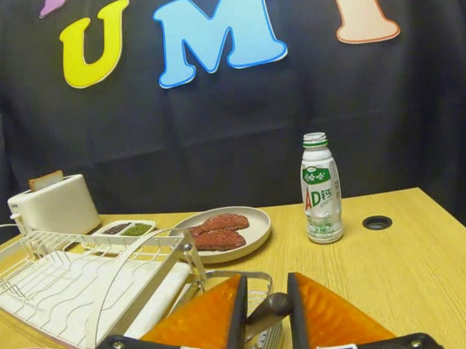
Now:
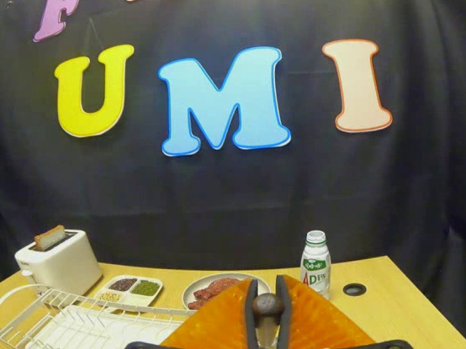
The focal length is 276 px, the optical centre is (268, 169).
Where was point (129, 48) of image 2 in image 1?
[125, 1]
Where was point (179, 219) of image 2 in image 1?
[179, 155]
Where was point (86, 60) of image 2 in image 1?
[86, 20]
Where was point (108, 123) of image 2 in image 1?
[108, 68]
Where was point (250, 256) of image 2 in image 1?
[255, 187]
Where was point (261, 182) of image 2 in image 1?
[262, 105]
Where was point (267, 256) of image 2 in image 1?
[274, 188]
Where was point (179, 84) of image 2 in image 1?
[172, 21]
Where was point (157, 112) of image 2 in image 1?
[153, 50]
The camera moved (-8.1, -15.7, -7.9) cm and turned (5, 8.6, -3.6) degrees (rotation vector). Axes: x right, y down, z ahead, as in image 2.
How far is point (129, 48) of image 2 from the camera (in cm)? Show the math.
In image 1: (125, 1)
Lens distortion: too large to triangulate
Depth ~ 66.3 cm
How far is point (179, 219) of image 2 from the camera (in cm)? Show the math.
In image 1: (179, 155)
Lens distortion: too large to triangulate
Depth ~ 71.2 cm
